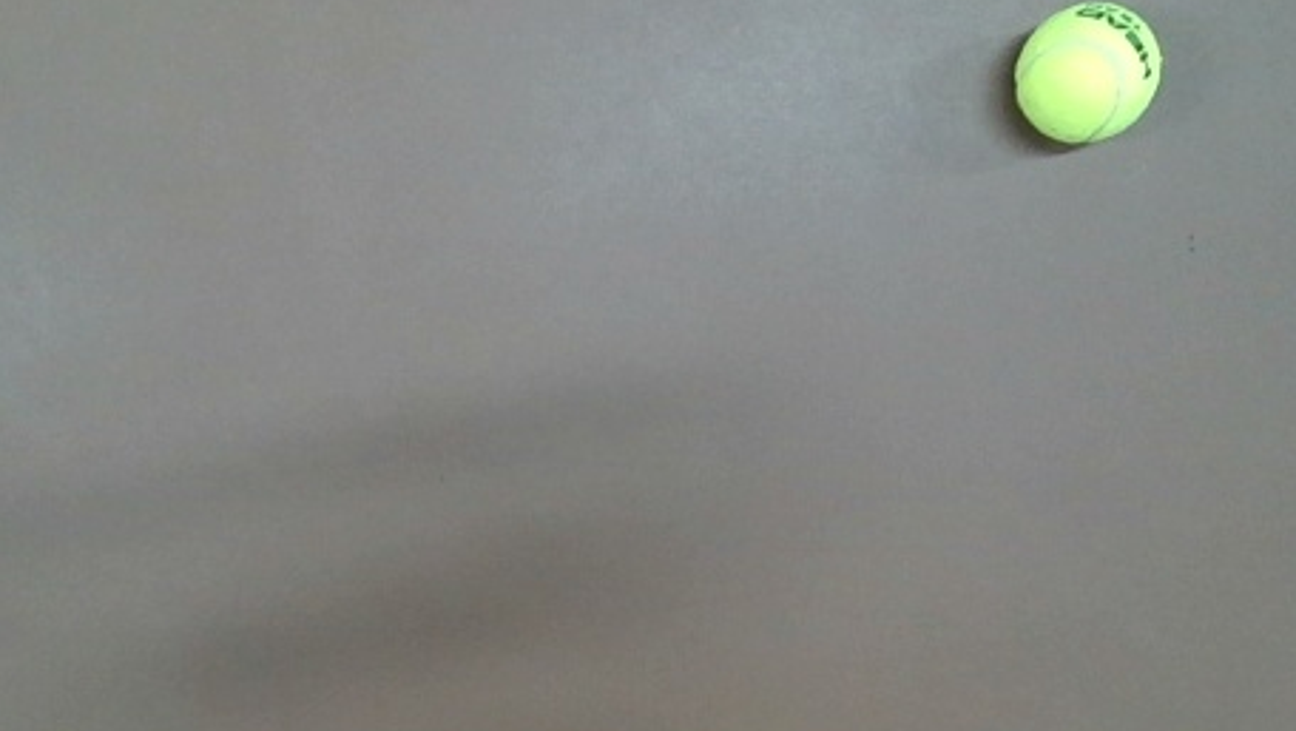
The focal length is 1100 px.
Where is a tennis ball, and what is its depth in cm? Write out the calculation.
Pixel: (1087, 66)
Endpoints: (1088, 4), (1088, 140)
Size in pixels = 140 - 4 = 136 px
Actual size: about 6.4 cm
Distance = focal length * actual size / size in pixels = 1100 * 6.4 / 136 = 51.8 cm
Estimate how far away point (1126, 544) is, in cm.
62.8
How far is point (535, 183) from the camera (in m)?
0.60
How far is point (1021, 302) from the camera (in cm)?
60.3
